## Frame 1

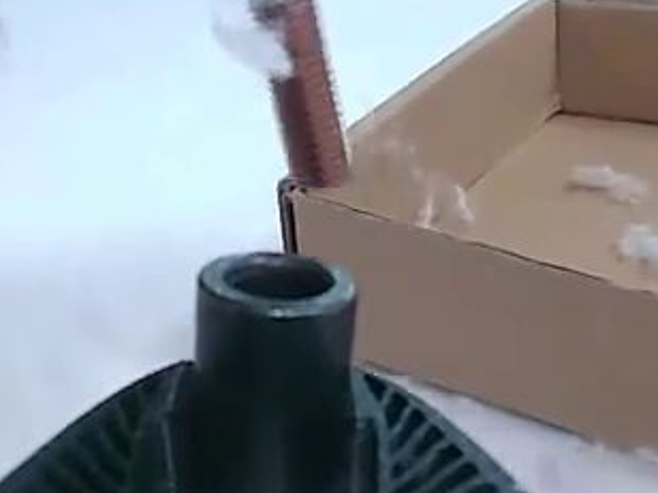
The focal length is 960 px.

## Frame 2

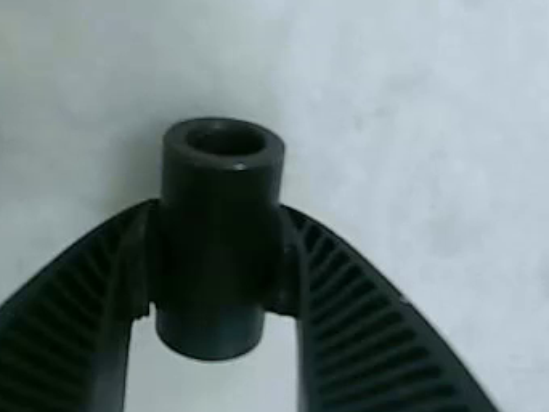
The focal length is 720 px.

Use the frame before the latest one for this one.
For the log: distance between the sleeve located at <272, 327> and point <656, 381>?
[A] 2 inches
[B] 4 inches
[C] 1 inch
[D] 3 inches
[B]
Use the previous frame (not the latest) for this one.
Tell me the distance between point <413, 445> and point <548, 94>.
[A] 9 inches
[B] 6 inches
[A]
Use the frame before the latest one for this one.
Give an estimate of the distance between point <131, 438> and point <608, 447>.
4 inches
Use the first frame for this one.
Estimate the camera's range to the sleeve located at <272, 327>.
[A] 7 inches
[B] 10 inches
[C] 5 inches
[C]
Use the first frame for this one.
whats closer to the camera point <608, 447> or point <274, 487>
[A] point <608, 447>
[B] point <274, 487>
[B]
